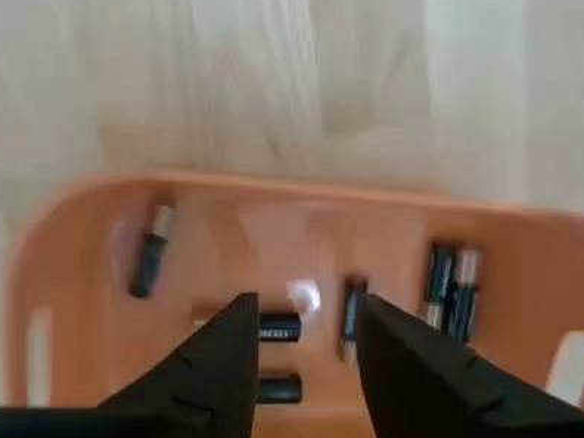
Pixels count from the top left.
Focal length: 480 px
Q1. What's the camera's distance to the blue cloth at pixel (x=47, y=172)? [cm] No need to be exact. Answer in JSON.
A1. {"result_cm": null}

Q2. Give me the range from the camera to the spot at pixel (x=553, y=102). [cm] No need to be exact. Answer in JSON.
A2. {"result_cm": 22}

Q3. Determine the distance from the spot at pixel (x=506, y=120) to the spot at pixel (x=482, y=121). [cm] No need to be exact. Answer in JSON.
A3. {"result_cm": 1}

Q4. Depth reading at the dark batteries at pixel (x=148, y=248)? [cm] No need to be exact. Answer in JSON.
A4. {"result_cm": 20}

